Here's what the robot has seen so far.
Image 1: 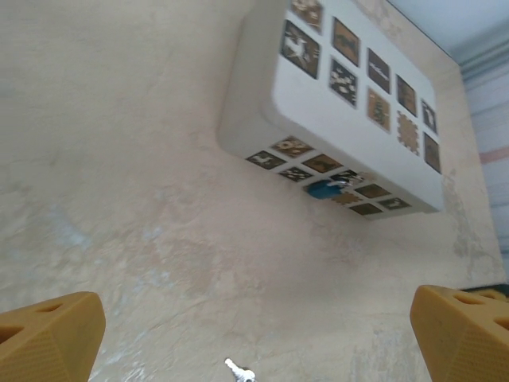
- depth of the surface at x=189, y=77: 27.8 cm
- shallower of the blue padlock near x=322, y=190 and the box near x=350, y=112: the box
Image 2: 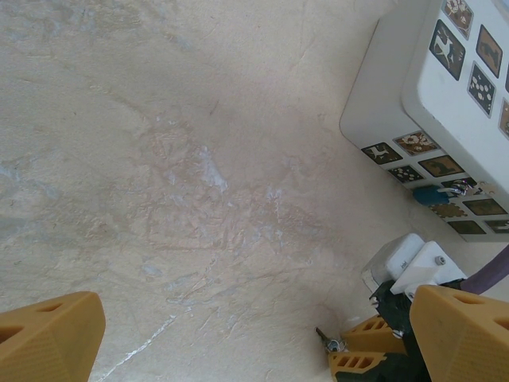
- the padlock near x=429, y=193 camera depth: 30.6 cm
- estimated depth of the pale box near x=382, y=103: 25.0 cm
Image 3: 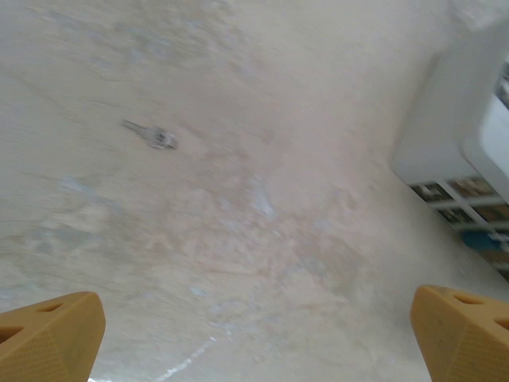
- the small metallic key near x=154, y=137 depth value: 20.5 cm
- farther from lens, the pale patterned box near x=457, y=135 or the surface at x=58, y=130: the pale patterned box near x=457, y=135
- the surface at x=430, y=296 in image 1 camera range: 8.4 cm
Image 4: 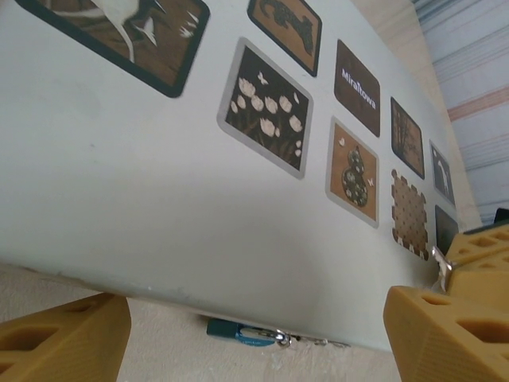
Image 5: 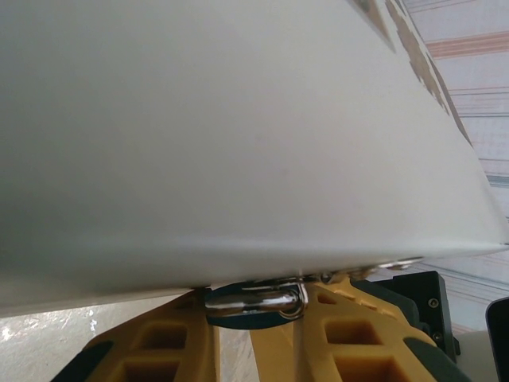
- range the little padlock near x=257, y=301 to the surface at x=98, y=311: 15.5 cm
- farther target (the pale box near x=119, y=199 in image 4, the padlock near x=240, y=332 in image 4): the padlock
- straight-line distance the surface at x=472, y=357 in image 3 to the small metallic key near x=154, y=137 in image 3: 19.2 cm
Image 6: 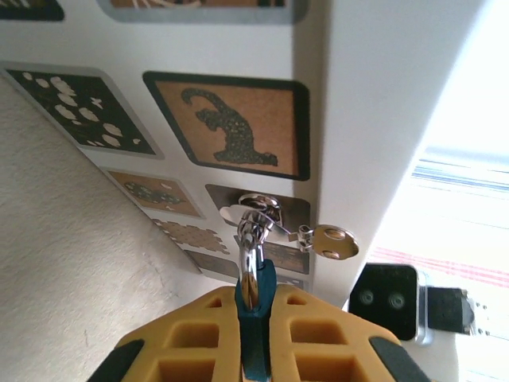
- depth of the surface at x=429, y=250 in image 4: 16.4 cm
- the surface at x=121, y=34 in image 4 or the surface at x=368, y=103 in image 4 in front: the surface at x=121, y=34 in image 4
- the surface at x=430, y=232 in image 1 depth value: 47.9 cm
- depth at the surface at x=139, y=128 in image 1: 24.1 cm
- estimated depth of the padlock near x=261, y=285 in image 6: 7.9 cm
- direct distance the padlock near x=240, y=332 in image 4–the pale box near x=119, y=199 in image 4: 11.3 cm
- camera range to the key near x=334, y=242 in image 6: 8.0 cm
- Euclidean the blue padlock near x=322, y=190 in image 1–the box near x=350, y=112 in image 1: 8.2 cm
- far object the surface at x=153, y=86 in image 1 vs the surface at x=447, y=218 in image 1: the surface at x=447, y=218 in image 1
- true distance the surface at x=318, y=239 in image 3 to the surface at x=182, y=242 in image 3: 10.8 cm
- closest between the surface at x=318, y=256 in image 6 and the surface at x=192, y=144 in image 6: the surface at x=192, y=144 in image 6
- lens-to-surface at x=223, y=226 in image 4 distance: 8.2 cm
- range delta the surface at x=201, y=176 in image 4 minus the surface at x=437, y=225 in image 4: -9.9 cm
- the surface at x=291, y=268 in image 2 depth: 24.7 cm
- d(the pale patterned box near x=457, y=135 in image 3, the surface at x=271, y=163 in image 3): 14.1 cm
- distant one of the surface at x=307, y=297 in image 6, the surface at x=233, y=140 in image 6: the surface at x=307, y=297 in image 6
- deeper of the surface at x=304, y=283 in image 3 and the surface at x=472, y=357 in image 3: the surface at x=304, y=283 in image 3
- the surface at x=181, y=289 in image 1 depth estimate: 23.0 cm
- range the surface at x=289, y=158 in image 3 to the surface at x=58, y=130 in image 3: 15.8 cm
